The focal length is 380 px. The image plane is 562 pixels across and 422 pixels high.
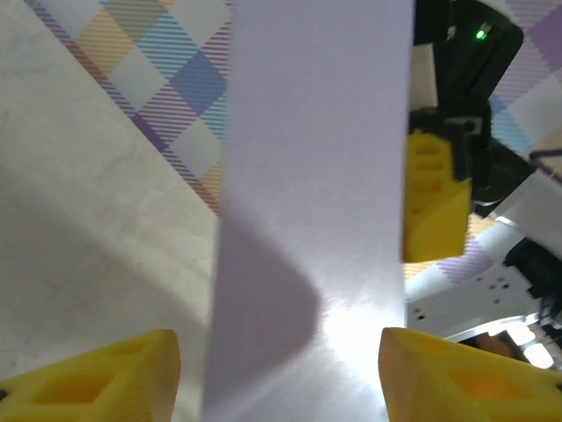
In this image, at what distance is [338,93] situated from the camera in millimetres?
117

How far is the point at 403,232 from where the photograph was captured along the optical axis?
5.55 inches

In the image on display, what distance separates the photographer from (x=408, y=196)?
0.500 feet

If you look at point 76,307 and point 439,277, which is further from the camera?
point 439,277

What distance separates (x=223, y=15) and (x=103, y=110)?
0.276m

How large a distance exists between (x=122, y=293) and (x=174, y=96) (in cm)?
45.4

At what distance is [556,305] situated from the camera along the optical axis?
1.261ft

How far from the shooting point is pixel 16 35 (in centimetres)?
54.5

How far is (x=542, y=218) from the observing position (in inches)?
12.95

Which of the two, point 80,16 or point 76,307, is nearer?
point 76,307

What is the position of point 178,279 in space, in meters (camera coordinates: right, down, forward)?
(-0.134, 0.089, 0.497)

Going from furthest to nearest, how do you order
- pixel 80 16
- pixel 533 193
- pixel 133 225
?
pixel 80 16
pixel 133 225
pixel 533 193

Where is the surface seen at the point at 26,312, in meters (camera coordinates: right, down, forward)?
(-0.209, 0.083, 0.307)

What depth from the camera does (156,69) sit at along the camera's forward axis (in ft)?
2.364

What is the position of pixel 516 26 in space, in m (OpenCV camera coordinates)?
(0.150, -0.117, 0.240)

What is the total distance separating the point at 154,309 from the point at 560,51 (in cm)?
75.2

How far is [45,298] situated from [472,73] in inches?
14.89

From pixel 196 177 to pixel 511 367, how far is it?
2.437 feet

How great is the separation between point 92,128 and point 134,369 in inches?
22.31

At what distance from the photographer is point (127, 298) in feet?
1.325

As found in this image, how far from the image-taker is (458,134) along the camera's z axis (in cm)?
17.2

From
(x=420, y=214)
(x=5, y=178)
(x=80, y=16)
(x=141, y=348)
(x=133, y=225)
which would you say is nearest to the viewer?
(x=141, y=348)
